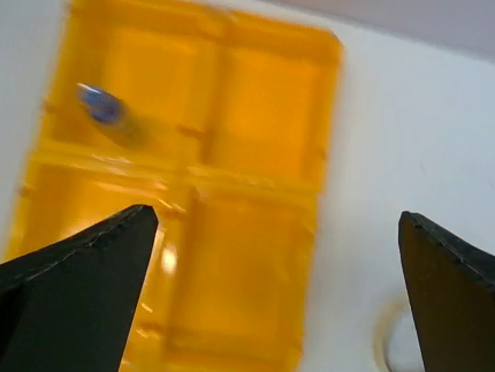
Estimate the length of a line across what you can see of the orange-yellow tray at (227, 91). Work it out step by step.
True size ≈ 23.6 cm
Opposite edges: (28, 164), (315, 221)
Apparent size = √((315 - 28)² + (221 - 164)²) = 293 px
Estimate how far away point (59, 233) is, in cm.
41.1
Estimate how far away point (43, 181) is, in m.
0.36
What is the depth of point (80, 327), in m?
0.10
